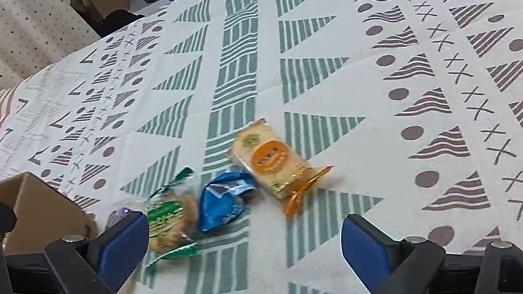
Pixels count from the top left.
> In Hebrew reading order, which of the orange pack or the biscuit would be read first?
the orange pack
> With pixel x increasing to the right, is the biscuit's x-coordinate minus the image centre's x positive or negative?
negative
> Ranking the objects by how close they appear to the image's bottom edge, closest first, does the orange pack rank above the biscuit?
no
